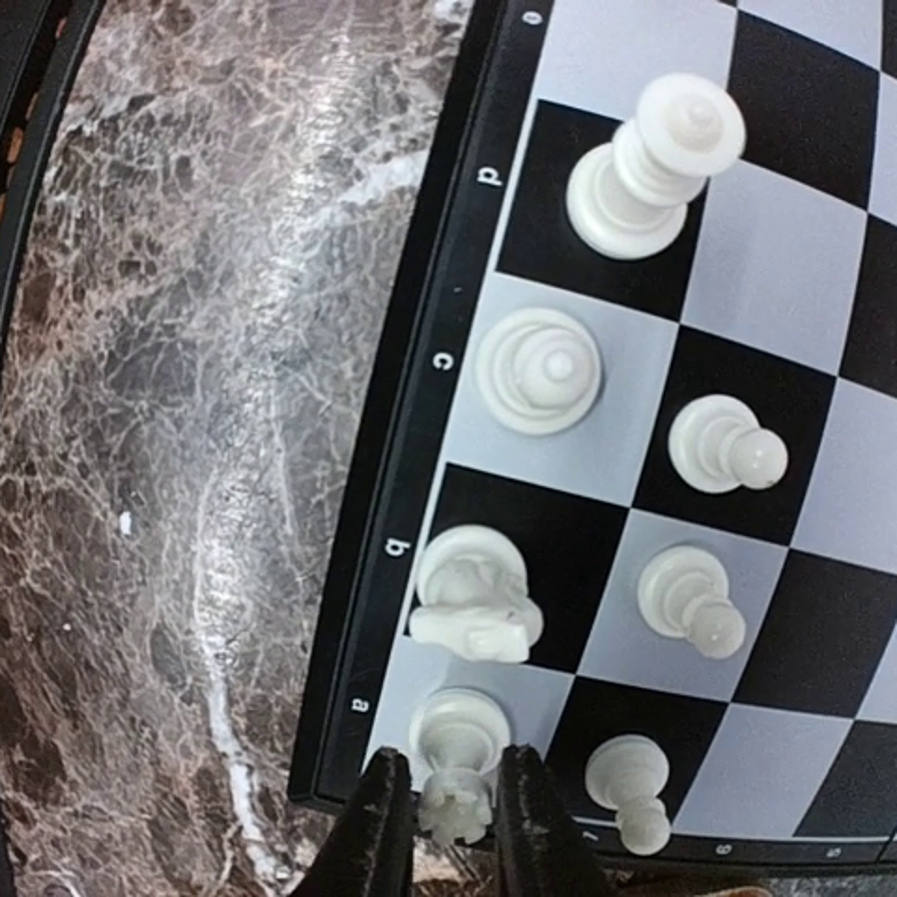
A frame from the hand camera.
shift to point the fingers at the pawn at (720, 447): right by 2 inches and up by 2 inches
